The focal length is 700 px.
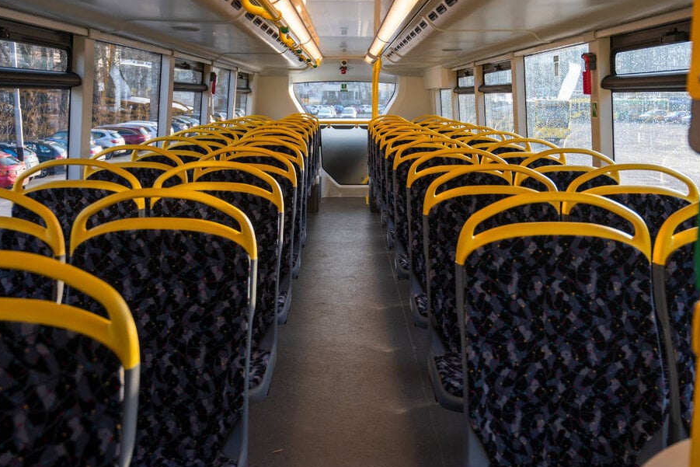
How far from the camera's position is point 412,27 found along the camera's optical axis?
288 inches

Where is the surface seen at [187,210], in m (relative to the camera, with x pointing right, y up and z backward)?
(-0.63, 0.09, -2.70)

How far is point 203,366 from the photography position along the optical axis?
2.01 metres

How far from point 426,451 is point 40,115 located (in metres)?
3.56

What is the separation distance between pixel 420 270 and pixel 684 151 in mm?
2317

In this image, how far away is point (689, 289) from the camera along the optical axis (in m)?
1.94

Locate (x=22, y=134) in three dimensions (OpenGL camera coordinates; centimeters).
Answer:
(-215, 65, -457)

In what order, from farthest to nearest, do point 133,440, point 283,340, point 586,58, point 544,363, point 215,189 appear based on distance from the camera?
point 586,58, point 283,340, point 215,189, point 544,363, point 133,440

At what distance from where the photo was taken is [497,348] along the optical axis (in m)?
1.93

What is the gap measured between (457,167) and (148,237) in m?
1.73

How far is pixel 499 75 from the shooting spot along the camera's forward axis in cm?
912

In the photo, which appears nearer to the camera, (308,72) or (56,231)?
(56,231)

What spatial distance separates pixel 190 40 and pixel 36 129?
99.9 inches

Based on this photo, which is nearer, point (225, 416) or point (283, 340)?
point (225, 416)

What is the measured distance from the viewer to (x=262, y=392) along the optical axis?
2472mm

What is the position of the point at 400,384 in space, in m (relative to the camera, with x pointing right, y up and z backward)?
(0.27, -0.79, -3.67)

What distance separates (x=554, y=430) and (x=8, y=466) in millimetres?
1350

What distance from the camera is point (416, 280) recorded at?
3.56 metres

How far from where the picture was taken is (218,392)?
2022 millimetres

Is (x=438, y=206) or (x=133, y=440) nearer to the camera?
(x=133, y=440)

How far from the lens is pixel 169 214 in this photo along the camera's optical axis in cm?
268

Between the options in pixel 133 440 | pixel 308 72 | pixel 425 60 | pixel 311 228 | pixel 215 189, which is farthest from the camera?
pixel 308 72

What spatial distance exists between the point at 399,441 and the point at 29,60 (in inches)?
137
